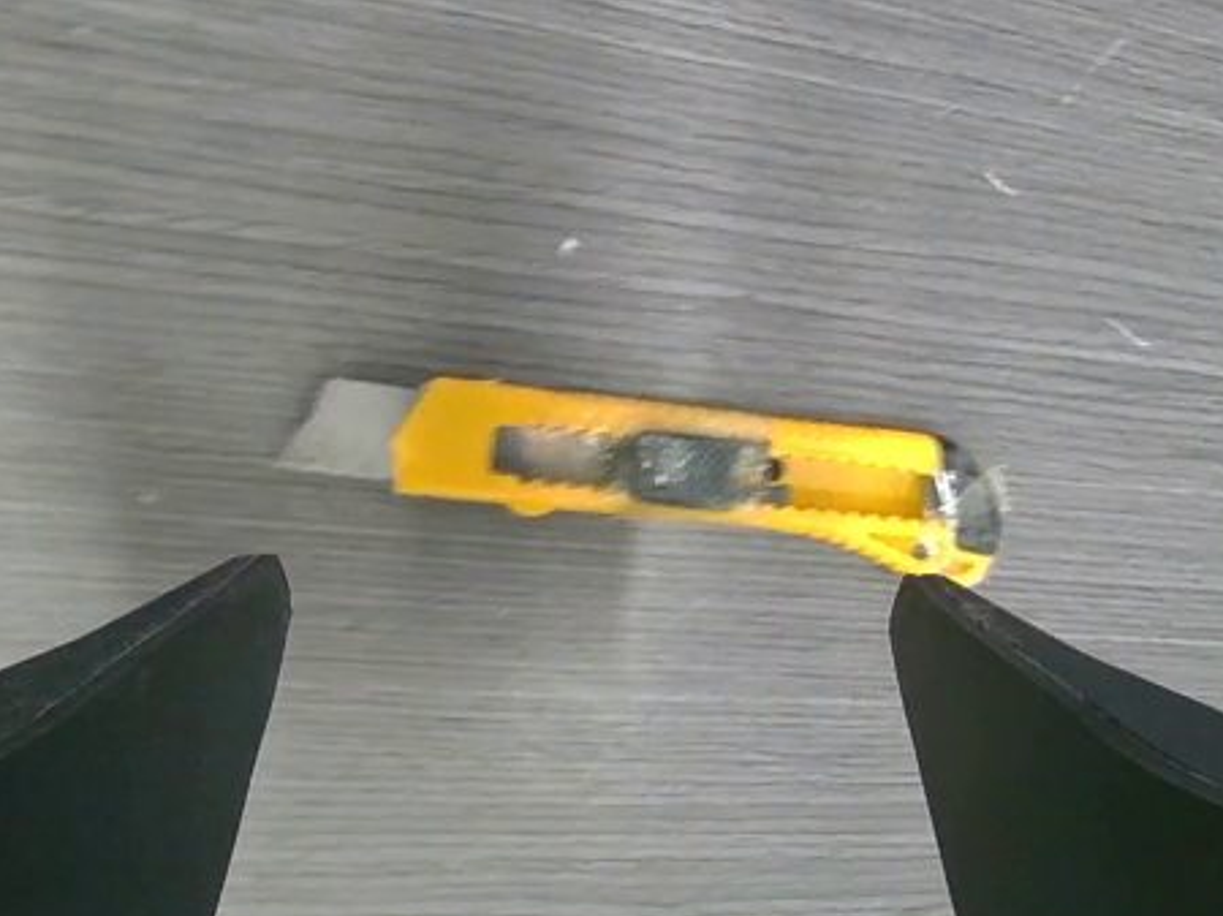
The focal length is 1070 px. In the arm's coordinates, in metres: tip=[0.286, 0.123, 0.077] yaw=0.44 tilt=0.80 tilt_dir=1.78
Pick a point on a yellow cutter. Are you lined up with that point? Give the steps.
Yellow cutter: pixel (898, 496)
Where the gripper would land if lowered vertically: (513, 524)
Offset right in the image ≈ 0.081 m
Offset up in the image ≈ 0.005 m
Image right, in the arm's axes = (cos(yaw), sin(yaw)) = (cos(0.44), sin(0.44)) = (0.905, 0.426)
Image up, in the arm's axes = (-sin(yaw), cos(yaw)) = (-0.426, 0.905)
Move = offset right × image right + offset up × image up = 0.081 × (0.905, 0.426) + 0.005 × (-0.426, 0.905) = (0.071, 0.039) m
Goal = tip + move = (0.286, 0.123) + (0.071, 0.039) = (0.357, 0.162) m
Length of the move = √(0.071² + 0.039²) = 0.081 m
Lined up (within 0.02 m)? 0.081 ≥ 0.02, so no
